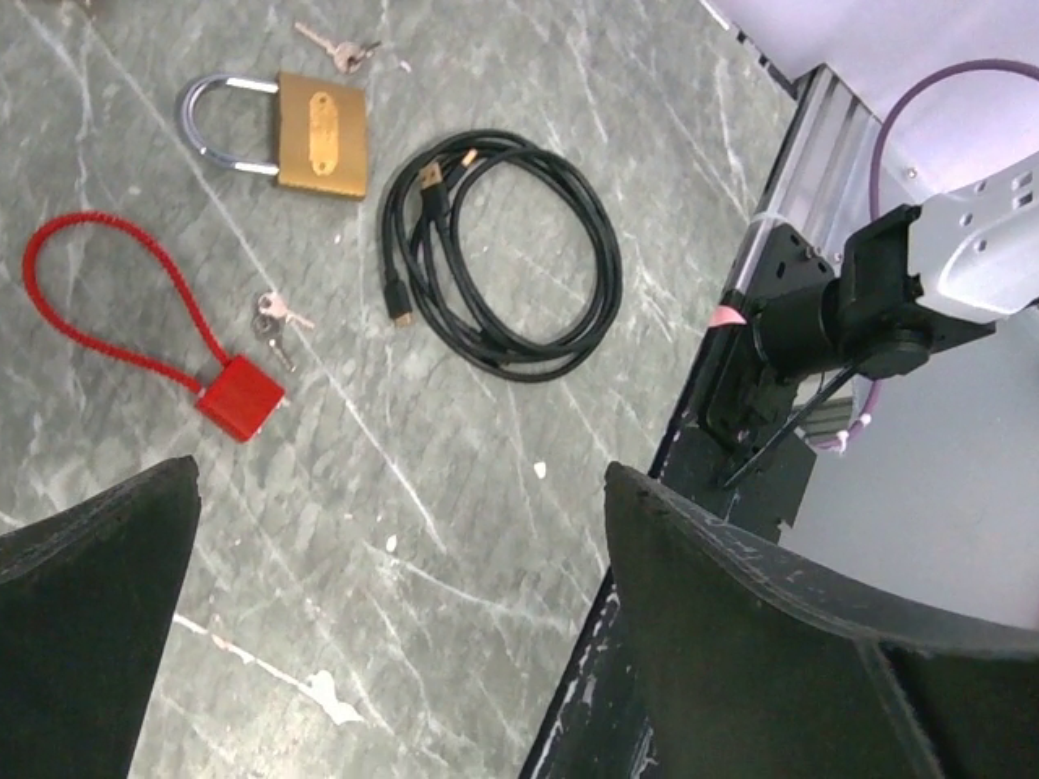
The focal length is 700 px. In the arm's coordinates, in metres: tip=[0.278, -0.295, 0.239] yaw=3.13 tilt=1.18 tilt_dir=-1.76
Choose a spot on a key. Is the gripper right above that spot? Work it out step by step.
Key: at (265, 325)
Spot straight below the gripper: (230, 529)
Offset right in the picture ≈ 0.009 m
Offset up in the picture ≈ 0.106 m
Picture right, in the arm's axes = (cos(yaw), sin(yaw)) = (cos(3.13), sin(3.13)) = (-1.000, 0.012)
Picture up, in the arm's axes = (-sin(yaw), cos(yaw)) = (-0.012, -1.000)
Move = offset right · picture right + offset up · picture up = 0.009 · (-1.000, 0.012) + 0.106 · (-0.012, -1.000) = (-0.010, -0.106) m
Goal = tip + move = (0.278, -0.295) + (-0.010, -0.106) = (0.268, -0.401) m
Distance to move = √((-0.010)² + (-0.106)²) = 0.106 m
Lined up (within 0.02 m)? 0.106 ≥ 0.02, so no
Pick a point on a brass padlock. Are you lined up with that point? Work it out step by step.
Brass padlock: at (322, 114)
Spot straight below the gripper: (230, 529)
Offset right in the picture ≈ 0.026 m
Offset up in the picture ≈ 0.225 m
Picture right, in the arm's axes = (cos(yaw), sin(yaw)) = (cos(3.13), sin(3.13)) = (-1.000, 0.012)
Picture up, in the arm's axes = (-sin(yaw), cos(yaw)) = (-0.012, -1.000)
Move = offset right · picture right + offset up · picture up = 0.026 · (-1.000, 0.012) + 0.225 · (-0.012, -1.000) = (-0.029, -0.225) m
Goal = tip + move = (0.278, -0.295) + (-0.029, -0.225) = (0.249, -0.520) m
Distance to move = √((-0.029)² + (-0.225)²) = 0.227 m
Lined up (within 0.02 m)? 0.227 ≥ 0.02, so no
